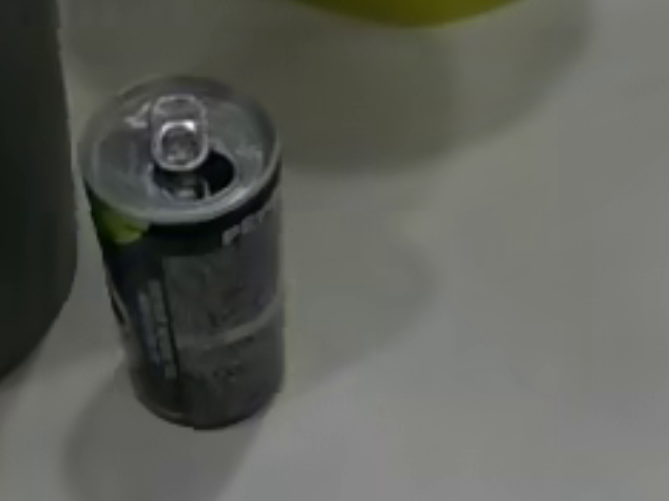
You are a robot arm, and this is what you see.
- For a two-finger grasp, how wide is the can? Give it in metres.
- The can: about 0.048 m.
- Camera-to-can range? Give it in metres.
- It's roughly 0.284 m from the lens.
